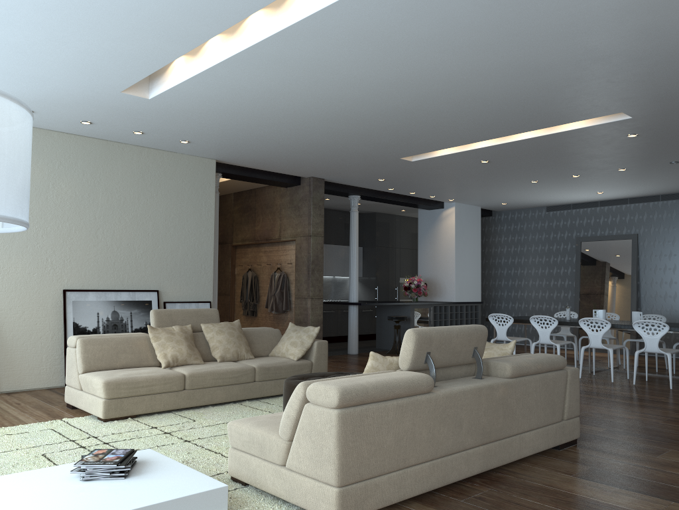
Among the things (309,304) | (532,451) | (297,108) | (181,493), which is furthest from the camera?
(309,304)

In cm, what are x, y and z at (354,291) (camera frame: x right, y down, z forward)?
(27, 67, 1072)

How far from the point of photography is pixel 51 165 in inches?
271

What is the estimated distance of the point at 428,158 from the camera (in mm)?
8152

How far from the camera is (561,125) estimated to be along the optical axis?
6724 mm

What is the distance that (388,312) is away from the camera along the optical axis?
11592mm

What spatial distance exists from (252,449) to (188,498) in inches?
24.0

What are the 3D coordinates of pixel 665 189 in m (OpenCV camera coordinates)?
(5.77, -1.16, 10.42)

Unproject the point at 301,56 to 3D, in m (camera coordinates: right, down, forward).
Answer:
(-0.30, -1.56, 4.61)

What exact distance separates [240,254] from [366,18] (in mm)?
7703

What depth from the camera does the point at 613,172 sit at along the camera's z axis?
9.02 meters

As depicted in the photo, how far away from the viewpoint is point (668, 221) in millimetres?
10858

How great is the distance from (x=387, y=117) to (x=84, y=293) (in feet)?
13.5

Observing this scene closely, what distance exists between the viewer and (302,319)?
31.5 feet

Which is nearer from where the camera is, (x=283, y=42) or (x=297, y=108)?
(x=283, y=42)

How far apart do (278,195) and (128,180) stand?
318cm

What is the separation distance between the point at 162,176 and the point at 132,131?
101cm

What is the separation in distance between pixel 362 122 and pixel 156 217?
3107mm

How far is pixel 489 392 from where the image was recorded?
373 cm

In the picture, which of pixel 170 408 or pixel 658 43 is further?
pixel 170 408

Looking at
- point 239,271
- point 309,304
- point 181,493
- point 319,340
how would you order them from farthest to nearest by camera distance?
point 239,271 → point 309,304 → point 319,340 → point 181,493

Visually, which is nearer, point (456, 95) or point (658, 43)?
point (658, 43)

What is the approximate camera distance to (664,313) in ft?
35.5
